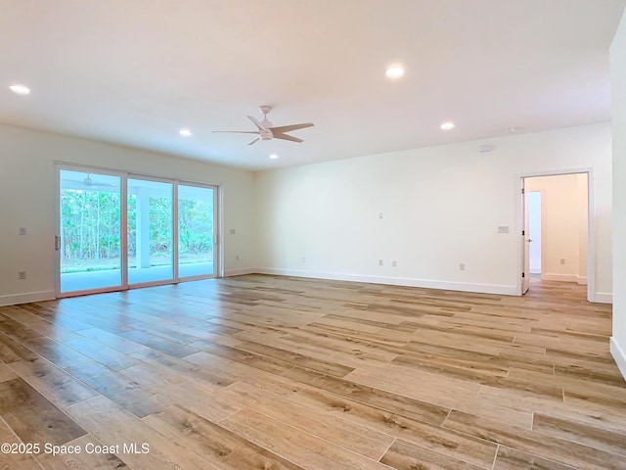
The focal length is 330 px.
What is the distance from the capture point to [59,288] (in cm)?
561

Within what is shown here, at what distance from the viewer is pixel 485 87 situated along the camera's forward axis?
3734 mm

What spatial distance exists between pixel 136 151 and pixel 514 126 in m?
6.73

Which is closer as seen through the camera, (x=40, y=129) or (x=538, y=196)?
(x=40, y=129)

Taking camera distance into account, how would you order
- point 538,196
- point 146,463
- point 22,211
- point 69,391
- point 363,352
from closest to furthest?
point 146,463 → point 69,391 → point 363,352 → point 22,211 → point 538,196

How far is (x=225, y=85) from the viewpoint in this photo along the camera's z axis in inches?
144

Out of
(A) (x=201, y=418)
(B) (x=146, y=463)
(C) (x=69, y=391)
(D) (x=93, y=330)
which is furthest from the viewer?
(D) (x=93, y=330)

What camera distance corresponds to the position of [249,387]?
2.31 m

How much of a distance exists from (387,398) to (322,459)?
738mm

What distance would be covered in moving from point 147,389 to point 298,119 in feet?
12.7

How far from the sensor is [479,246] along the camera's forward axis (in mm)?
5941

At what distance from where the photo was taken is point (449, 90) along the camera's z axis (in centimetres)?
380

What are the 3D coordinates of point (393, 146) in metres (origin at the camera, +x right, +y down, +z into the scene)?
(1.55, -1.70, 6.40)

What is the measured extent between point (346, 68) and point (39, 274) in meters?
5.70

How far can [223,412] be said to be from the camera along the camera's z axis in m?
1.97

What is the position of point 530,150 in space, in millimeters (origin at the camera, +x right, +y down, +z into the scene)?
(3609, -1403, 5516)

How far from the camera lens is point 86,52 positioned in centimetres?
296

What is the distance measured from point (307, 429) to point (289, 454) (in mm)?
229

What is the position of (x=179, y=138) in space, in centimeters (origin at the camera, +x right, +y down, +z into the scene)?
(-230, -166, 574)

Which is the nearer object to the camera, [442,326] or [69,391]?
[69,391]

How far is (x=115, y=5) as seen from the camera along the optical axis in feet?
7.73

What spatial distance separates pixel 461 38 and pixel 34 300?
677cm

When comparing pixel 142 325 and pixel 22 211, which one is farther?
pixel 22 211
